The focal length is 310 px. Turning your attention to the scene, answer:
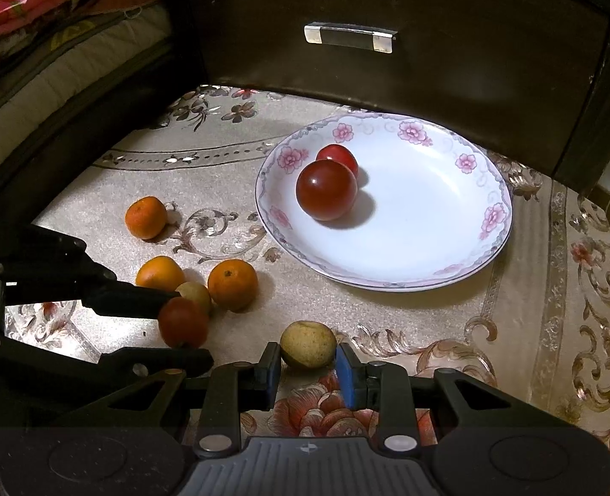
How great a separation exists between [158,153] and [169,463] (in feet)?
1.122

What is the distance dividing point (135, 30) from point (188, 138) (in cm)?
20.2

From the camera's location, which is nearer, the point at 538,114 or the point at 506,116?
the point at 538,114

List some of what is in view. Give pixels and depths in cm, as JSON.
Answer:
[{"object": "tan fruit", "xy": [307, 343], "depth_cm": 14.0}, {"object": "red fruit", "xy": [183, 322], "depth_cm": 14.2}, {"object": "patterned tabletop", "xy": [415, 315], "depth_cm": 18.0}, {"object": "flowered plate", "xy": [436, 247], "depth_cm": 19.8}]

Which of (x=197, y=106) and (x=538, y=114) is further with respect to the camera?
(x=197, y=106)

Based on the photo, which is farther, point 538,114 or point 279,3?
point 279,3

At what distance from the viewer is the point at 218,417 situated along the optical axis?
6.4cm

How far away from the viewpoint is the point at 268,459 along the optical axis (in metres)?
0.047

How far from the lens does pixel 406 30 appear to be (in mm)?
226

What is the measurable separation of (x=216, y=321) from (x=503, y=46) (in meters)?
0.310

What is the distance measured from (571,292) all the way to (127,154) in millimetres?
463

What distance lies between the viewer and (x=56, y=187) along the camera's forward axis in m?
0.294

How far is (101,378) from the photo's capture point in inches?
3.40

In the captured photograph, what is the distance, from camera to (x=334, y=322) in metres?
0.183

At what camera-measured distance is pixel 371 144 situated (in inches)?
10.48

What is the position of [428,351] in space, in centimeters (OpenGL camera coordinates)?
(7.1, -5.8, -16.4)

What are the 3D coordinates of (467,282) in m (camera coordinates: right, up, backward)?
(0.108, -0.021, -0.189)

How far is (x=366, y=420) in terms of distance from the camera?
0.472 ft
